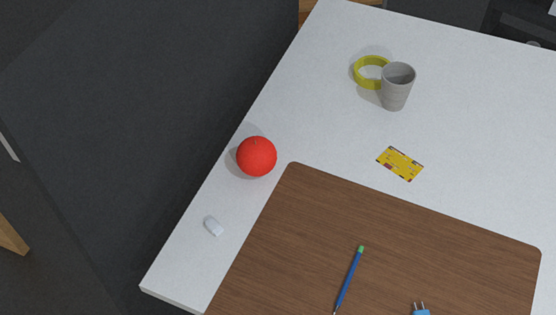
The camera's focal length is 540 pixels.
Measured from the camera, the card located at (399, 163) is 112 cm away.
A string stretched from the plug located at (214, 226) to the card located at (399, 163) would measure 40 cm.
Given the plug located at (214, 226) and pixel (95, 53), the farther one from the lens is the plug located at (214, 226).
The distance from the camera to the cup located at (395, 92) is 115 cm.
